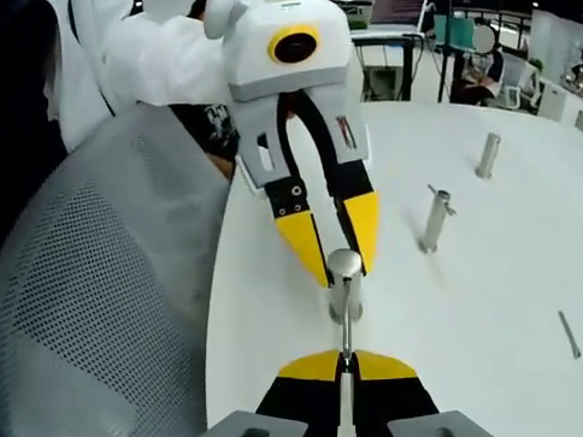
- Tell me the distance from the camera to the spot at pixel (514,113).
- Looking through the camera, the spot at pixel (514,113) is about 48.7 cm away.
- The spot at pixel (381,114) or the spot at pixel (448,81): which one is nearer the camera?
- Measured from the camera, the closer of the spot at pixel (381,114) and the spot at pixel (448,81) is the spot at pixel (381,114).
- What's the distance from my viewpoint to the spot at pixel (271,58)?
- The range from the camera to the spot at pixel (271,58) is 11.7 cm.
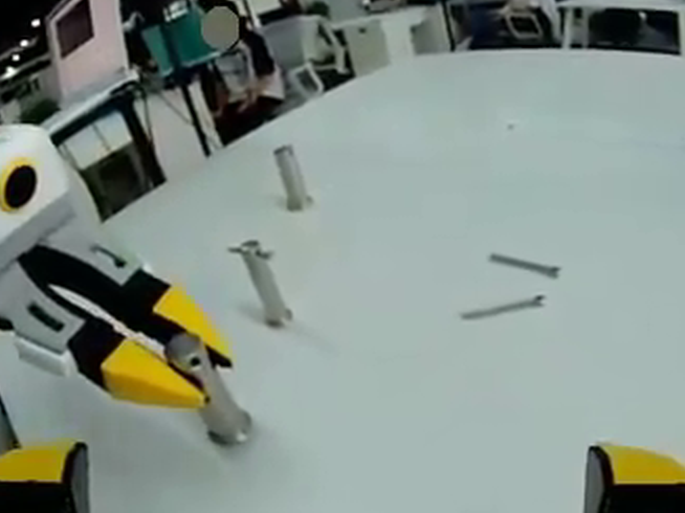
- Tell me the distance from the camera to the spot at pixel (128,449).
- Looking through the camera, the spot at pixel (128,449) is about 22.9 cm away.
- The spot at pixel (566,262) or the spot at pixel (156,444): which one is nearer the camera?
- Measured from the camera, the closer of the spot at pixel (566,262) and the spot at pixel (156,444) is the spot at pixel (156,444).
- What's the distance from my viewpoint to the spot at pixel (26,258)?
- The range from the camera to the spot at pixel (26,258) is 19.5 cm.
